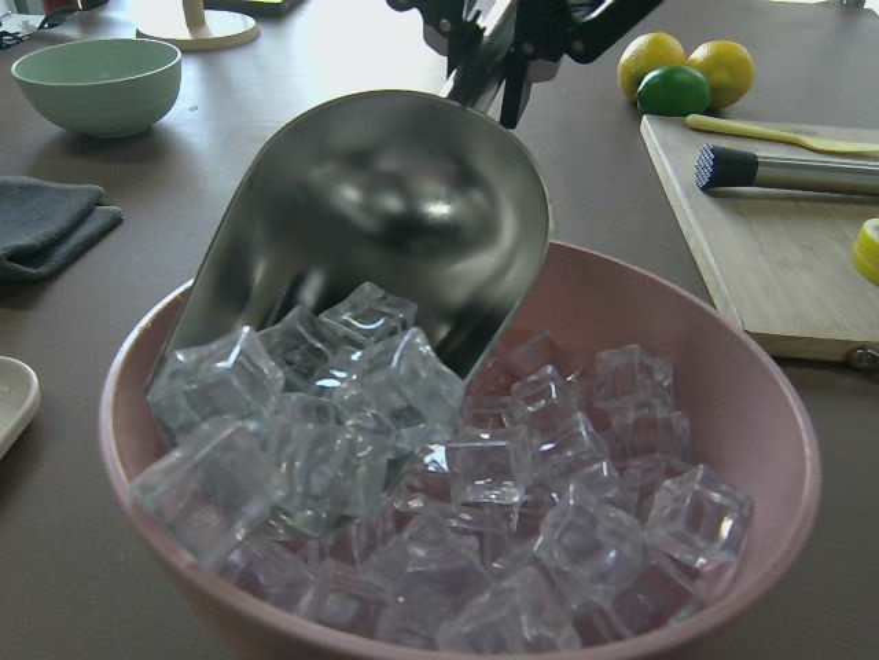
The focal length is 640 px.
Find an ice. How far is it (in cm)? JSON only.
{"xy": [701, 514], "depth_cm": 18.9}
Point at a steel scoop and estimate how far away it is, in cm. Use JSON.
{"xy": [401, 191], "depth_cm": 22.4}
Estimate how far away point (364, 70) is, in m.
0.72
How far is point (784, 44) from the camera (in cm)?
87.8
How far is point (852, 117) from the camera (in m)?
0.66
